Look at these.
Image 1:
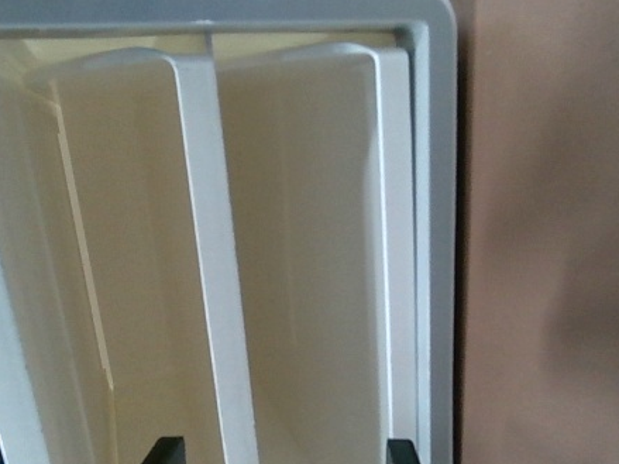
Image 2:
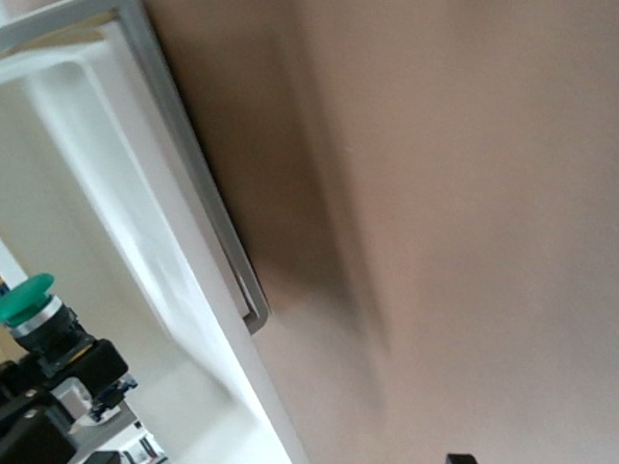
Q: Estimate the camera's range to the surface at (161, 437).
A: 478 millimetres
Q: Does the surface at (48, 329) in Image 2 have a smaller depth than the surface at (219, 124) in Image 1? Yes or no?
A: no
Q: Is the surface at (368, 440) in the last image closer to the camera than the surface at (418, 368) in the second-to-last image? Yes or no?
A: no
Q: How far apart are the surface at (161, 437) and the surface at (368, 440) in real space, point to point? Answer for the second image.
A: 186 millimetres
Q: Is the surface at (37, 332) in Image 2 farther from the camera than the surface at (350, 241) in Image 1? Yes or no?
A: yes
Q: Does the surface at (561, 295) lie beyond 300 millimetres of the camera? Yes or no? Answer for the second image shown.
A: no
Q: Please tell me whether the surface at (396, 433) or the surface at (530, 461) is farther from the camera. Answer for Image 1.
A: the surface at (396, 433)
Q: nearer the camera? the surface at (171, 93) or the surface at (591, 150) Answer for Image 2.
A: the surface at (591, 150)
